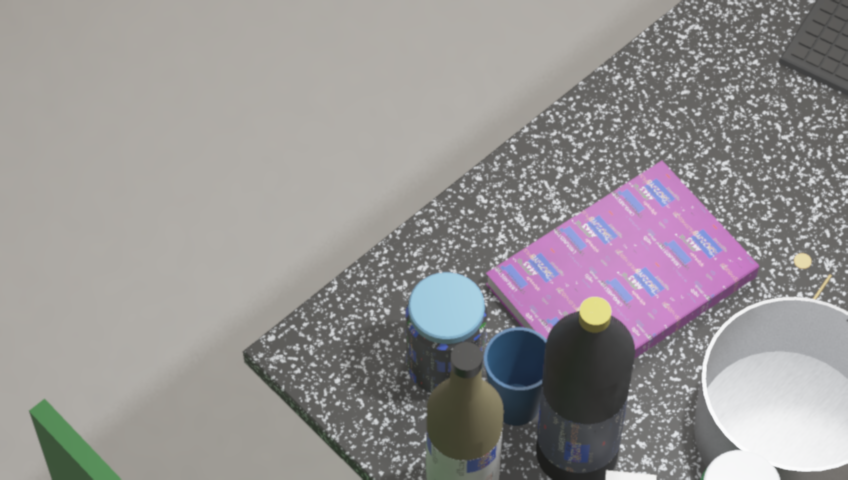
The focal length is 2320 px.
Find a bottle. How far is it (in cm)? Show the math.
Location: (584, 393)
Edge pixels: (542, 385), (628, 393)
Apparent size = sqrt((628 - 542)^2 + (393 - 385)^2) = 86 px
True size ≈ 8.5 cm
Depth = focal length * true size / apparent size = 2320 * 8.5 / 86 = 229.3 cm
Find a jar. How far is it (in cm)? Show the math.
Location: (442, 326)
Edge pixels: (406, 332), (486, 332)
Apparent size = 486 - 406 = 80 px
True size ≈ 8.3 cm
Depth = focal length * true size / apparent size = 2320 * 8.3 / 80 = 240.7 cm
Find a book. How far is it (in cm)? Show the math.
Location: (628, 262)
Edge pixels: (581, 213), (664, 338)
Apparent size = sqrt((664 - 581)^2 + (338 - 213)^2) = 150 px
True size ≈ 17.4 cm
Depth = focal length * true size / apparent size = 2320 * 17.4 / 150 = 269.1 cm
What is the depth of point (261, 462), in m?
3.36
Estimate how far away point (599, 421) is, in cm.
231.4
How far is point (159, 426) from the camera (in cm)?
338.9
